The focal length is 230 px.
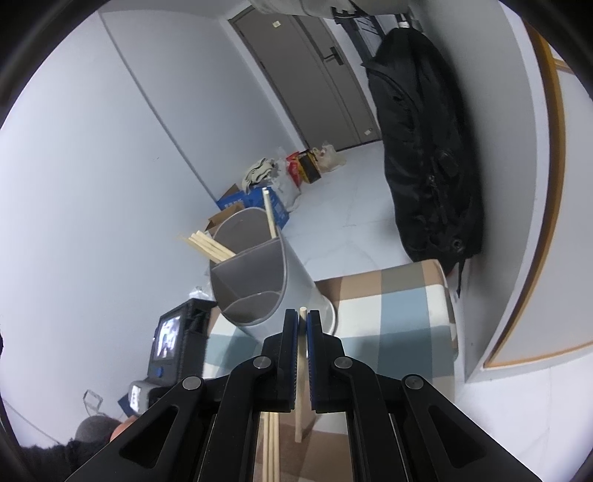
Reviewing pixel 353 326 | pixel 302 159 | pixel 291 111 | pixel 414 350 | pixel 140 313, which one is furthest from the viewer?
pixel 291 111

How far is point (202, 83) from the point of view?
4.171 feet

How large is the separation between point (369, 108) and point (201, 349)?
241.0 centimetres

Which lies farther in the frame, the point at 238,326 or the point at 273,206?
the point at 273,206

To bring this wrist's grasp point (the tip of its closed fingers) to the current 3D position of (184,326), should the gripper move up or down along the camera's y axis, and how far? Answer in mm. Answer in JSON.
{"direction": "down", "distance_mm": 23}

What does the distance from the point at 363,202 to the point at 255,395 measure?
1.37 meters

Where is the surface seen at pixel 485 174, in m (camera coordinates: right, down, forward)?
(0.265, -0.121, 0.238)

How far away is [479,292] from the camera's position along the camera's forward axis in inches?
14.80

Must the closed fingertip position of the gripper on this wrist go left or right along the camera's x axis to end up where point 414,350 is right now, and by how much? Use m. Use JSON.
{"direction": "right", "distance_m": 0.124}

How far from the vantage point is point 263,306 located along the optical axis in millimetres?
244

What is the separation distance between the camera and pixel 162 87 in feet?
3.21

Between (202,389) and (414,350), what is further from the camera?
(414,350)

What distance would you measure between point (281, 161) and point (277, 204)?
0.37m

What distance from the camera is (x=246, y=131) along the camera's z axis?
1700 mm

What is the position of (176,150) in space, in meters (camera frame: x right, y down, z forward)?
(-0.776, -0.655, 1.129)

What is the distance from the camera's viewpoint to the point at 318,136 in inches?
89.90

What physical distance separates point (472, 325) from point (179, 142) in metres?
1.65

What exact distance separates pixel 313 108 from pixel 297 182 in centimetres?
94.2

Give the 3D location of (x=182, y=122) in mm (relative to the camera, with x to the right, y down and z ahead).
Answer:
(-795, -883, 1150)

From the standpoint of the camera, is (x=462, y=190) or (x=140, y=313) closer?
(x=462, y=190)

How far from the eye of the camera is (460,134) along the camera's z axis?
0.22m

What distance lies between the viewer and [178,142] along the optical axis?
44.86 inches

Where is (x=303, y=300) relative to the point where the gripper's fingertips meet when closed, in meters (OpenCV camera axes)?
(-0.001, 0.010, 0.119)

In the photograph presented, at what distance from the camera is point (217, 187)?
4.631ft

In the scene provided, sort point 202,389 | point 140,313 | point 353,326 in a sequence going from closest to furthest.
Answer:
1. point 202,389
2. point 353,326
3. point 140,313

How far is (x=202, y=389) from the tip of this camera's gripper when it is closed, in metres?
0.07

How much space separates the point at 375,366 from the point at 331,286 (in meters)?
0.15
